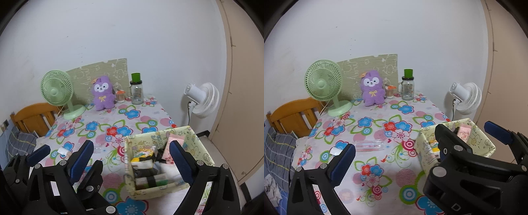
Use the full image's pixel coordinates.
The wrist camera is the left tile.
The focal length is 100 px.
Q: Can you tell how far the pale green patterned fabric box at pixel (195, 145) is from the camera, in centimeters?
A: Looks like 22.9 cm.
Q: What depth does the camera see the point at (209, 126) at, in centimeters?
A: Somewhere near 109.5 cm.
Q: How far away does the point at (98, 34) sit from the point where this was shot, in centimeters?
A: Estimated at 49.5 cm.
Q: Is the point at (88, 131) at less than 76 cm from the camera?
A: Yep.
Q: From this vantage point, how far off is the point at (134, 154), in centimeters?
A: Roughly 29.8 cm.
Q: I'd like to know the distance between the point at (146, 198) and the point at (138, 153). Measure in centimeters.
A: Straight line: 12.4 cm.
